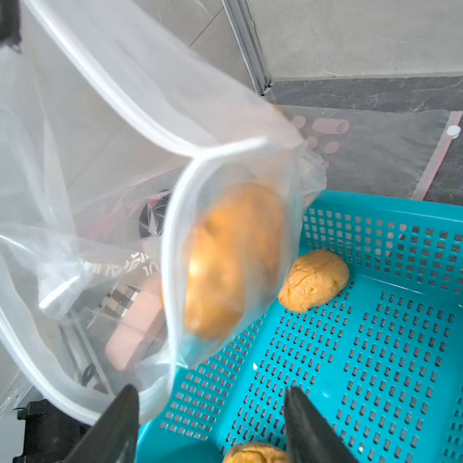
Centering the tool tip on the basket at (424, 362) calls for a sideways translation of 21.2 centimeters to the right.
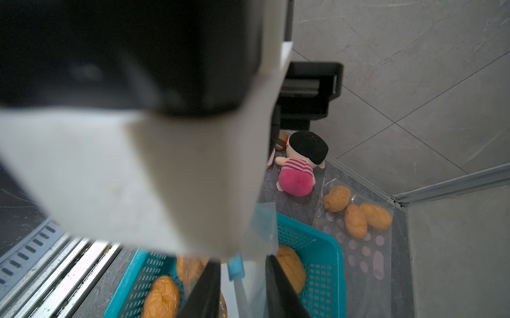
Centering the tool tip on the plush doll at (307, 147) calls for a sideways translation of 16.5 centimeters to the right.
